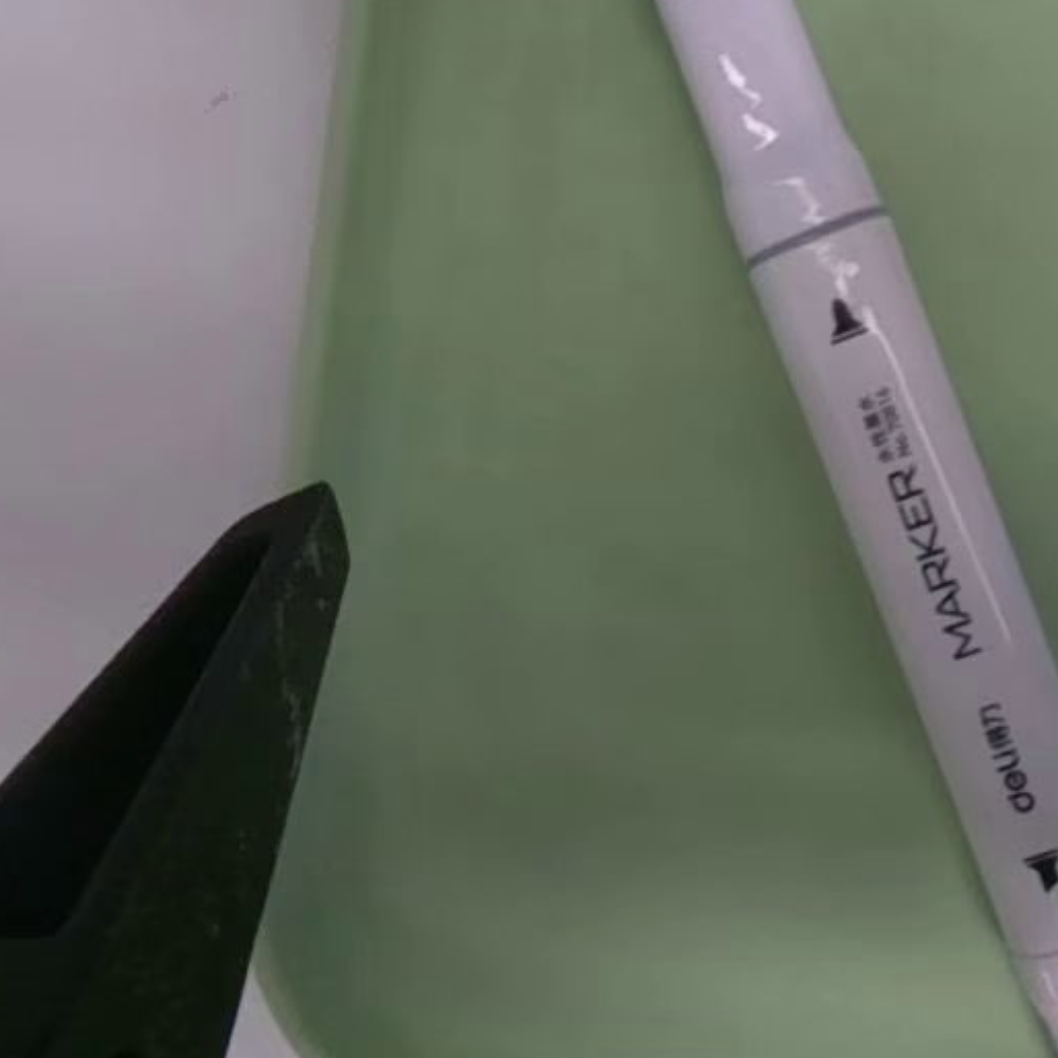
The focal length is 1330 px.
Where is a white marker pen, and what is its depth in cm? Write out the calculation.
Location: (807, 215)
Edges: (874, 588), (1005, 538)
Apparent size = sqrt((1005 - 874)^2 + (588 - 538)^2) = 140 px
Physical size: about 1.5 cm
Depth = focal length * physical size / apparent size = 1330 * 1.5 / 140 = 14.2 cm
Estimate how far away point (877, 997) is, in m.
0.160
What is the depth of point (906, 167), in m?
0.149
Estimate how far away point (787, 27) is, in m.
0.136
